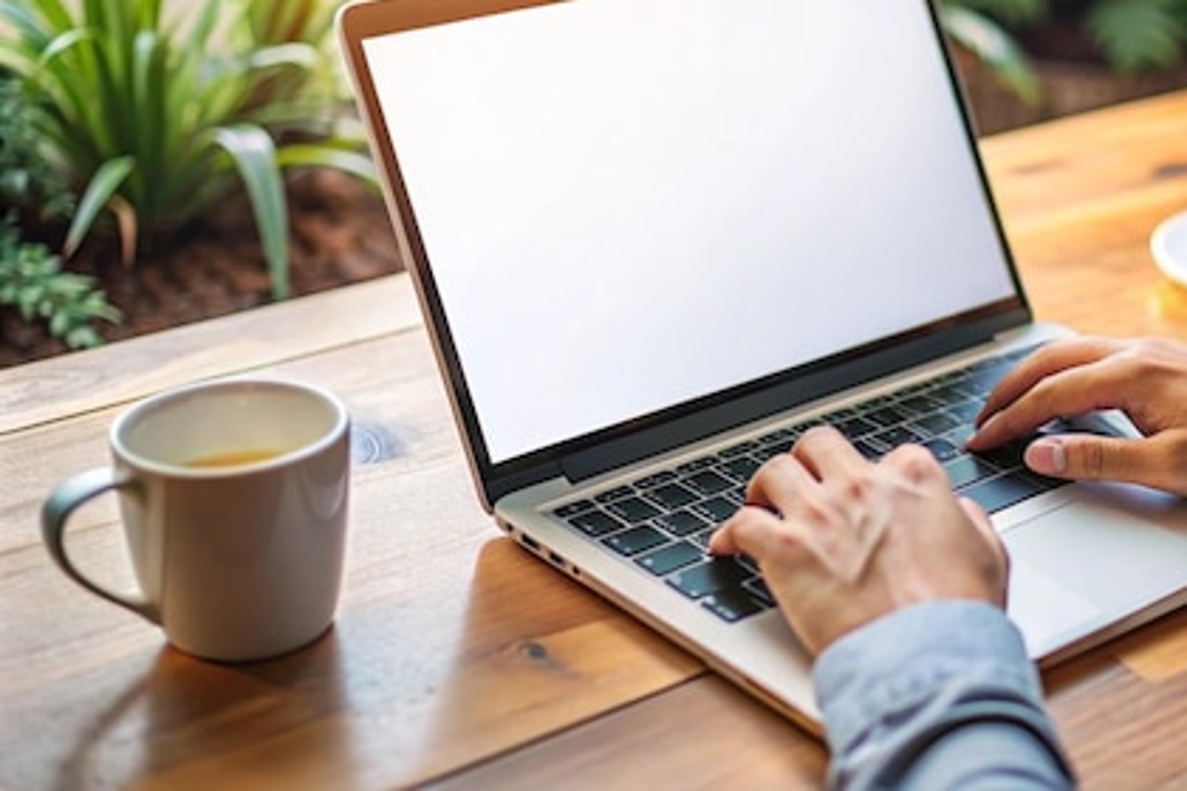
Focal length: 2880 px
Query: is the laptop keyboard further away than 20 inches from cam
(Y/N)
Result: Y.
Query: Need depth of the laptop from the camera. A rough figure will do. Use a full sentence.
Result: The laptop lies at roughly 48 inches from the camera.
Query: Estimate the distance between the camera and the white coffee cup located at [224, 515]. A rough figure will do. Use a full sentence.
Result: The depth of the white coffee cup located at [224, 515] is 40 inches.
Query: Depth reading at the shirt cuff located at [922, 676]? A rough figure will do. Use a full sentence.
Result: Seen from the camera, the shirt cuff located at [922, 676] lies at a depth of 39 inches.
